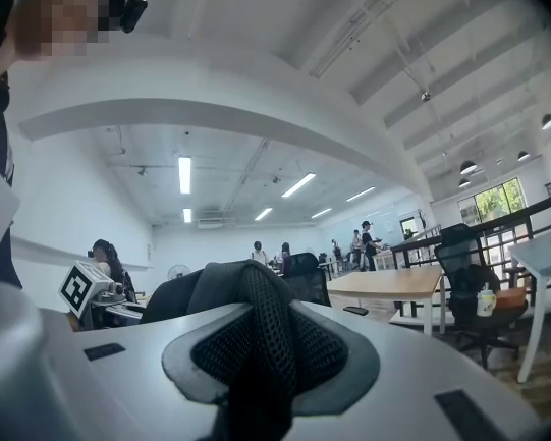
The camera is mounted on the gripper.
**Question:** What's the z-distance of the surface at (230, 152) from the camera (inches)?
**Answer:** It's about 124.5 inches away.

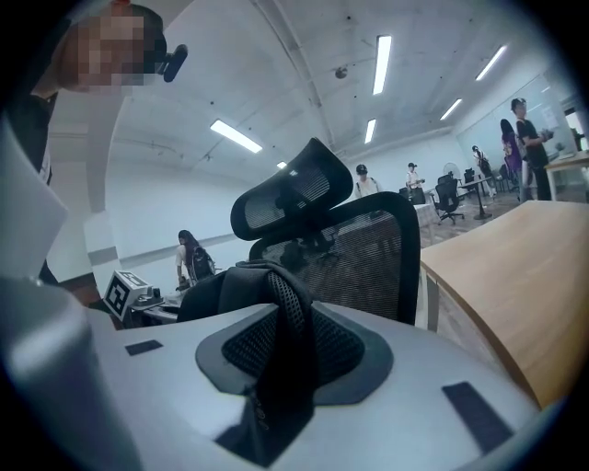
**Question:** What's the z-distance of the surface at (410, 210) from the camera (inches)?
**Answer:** It's about 9.3 inches away.

